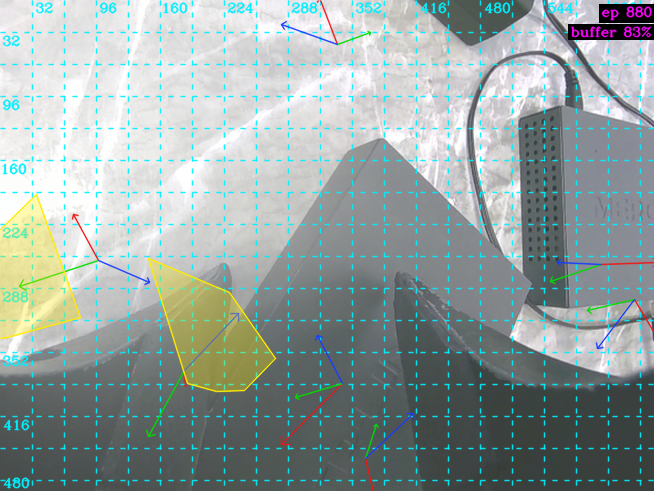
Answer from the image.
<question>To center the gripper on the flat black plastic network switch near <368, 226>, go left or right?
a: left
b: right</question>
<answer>b</answer>
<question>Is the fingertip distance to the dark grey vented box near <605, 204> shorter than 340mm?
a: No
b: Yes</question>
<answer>b</answer>
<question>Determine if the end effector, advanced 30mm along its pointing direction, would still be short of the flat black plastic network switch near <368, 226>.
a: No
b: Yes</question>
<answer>a</answer>
